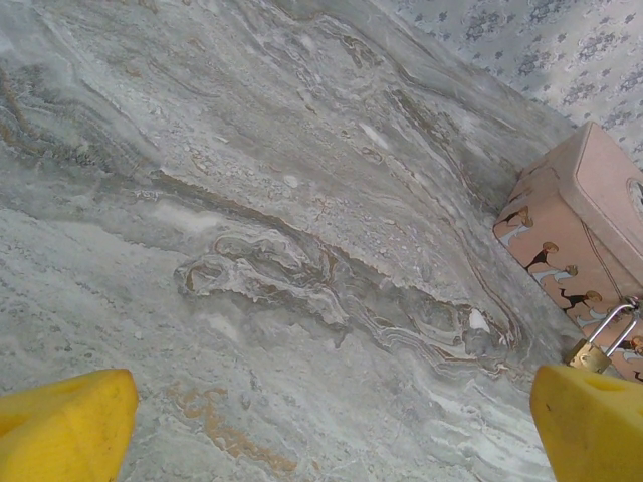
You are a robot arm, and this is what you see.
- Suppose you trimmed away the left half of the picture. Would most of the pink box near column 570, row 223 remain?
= yes
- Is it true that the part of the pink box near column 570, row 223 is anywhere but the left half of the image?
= yes
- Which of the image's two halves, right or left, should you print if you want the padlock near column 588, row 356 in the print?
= right
